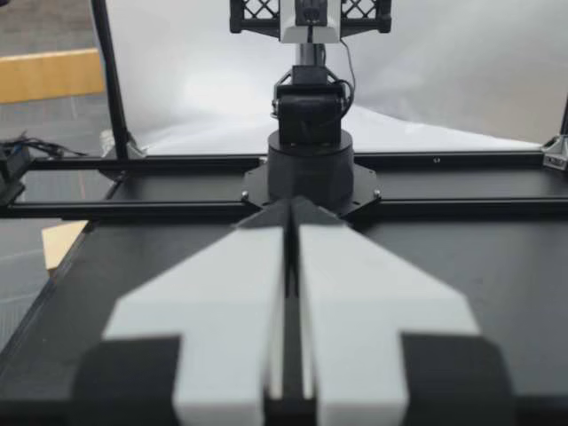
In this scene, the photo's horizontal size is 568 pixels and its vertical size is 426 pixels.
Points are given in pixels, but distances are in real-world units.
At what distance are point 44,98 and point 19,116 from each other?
0.395 feet

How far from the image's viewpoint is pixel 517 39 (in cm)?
90.9

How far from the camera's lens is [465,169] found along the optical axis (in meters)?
0.811

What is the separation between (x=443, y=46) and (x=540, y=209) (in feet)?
1.234

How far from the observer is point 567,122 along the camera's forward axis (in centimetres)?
93.5

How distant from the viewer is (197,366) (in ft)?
0.196

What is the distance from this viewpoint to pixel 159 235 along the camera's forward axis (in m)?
0.664

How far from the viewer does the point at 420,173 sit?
80.2 centimetres

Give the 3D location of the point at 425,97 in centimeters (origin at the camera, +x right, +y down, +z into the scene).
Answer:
(25.1, -21.6, 98.4)

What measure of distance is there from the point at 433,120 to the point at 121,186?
21.77 inches

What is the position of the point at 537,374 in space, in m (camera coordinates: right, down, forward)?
(0.205, 0.124, 0.453)

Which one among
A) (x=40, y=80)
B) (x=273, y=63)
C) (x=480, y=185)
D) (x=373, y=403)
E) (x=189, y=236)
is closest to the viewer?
(x=373, y=403)

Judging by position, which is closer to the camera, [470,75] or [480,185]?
[480,185]

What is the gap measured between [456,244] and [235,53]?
489 millimetres

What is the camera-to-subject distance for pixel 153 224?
0.688m

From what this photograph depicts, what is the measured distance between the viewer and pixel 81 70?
7.364ft

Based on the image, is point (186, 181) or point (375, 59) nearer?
point (186, 181)

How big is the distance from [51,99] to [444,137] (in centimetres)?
181.5

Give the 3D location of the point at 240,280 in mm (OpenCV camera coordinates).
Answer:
(-6, 8, 77)

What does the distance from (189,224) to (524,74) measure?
62.3 centimetres

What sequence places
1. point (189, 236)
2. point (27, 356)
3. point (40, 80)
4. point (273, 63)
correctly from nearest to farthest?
point (27, 356) → point (189, 236) → point (273, 63) → point (40, 80)

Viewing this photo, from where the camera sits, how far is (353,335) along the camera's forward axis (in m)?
0.063

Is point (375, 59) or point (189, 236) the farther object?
point (375, 59)
